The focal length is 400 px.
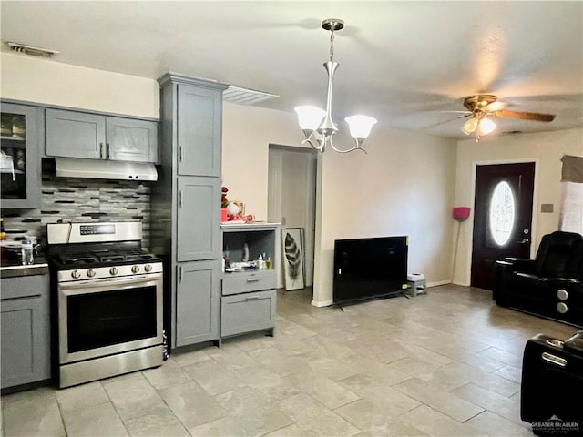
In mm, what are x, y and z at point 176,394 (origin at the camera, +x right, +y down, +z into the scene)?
(-817, 1249, 2861)

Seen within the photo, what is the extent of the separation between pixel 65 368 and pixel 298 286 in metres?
3.63

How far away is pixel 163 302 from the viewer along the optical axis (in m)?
3.49

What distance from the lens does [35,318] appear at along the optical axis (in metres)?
2.85

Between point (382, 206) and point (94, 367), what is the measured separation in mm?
4132

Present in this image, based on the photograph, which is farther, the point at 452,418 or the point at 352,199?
the point at 352,199

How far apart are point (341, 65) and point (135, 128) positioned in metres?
1.81

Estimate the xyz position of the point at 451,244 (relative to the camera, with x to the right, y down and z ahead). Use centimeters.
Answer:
(271, 44, 684)

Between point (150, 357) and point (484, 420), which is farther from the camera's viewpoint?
point (150, 357)

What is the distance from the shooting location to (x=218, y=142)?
365cm

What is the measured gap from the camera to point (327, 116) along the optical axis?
2.36m

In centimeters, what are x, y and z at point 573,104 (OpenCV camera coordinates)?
(288, -117, 412)

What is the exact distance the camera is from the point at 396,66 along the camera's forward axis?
310cm

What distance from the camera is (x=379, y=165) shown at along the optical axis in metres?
5.72

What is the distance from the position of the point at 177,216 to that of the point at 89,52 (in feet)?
4.57

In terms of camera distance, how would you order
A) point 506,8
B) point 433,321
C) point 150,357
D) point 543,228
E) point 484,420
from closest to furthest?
point 506,8 → point 484,420 → point 150,357 → point 433,321 → point 543,228

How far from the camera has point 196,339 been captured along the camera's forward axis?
3.60 metres

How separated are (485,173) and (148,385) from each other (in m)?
5.74

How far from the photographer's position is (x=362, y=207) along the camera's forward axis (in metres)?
5.57

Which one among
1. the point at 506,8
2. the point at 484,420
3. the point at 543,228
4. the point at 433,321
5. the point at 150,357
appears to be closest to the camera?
the point at 506,8

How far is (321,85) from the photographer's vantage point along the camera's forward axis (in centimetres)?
363

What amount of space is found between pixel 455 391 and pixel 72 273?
2946 mm

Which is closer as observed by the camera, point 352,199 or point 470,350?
point 470,350
